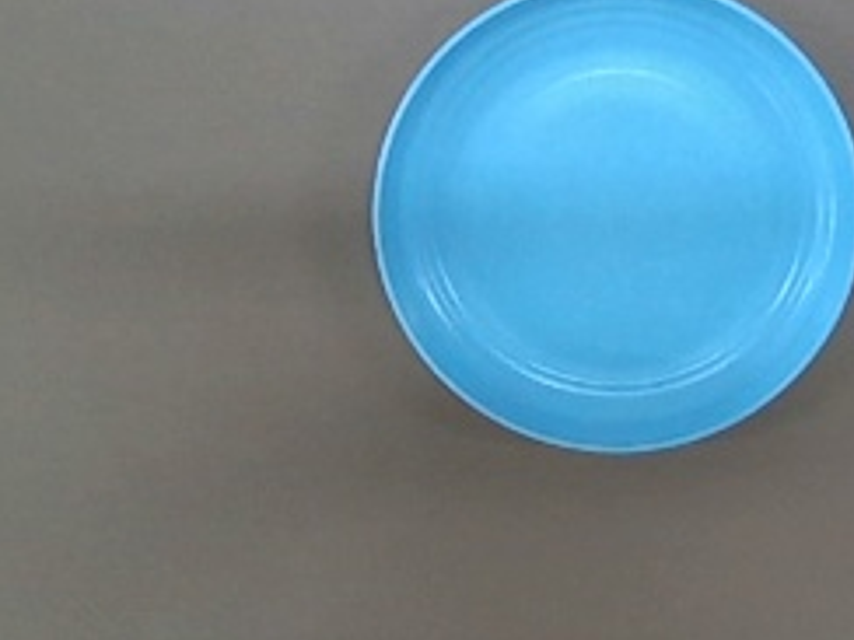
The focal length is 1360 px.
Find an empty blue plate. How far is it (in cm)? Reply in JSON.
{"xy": [621, 218], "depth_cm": 56.5}
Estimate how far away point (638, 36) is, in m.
0.549
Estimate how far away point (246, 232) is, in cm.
57.1
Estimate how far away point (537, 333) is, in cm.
57.3
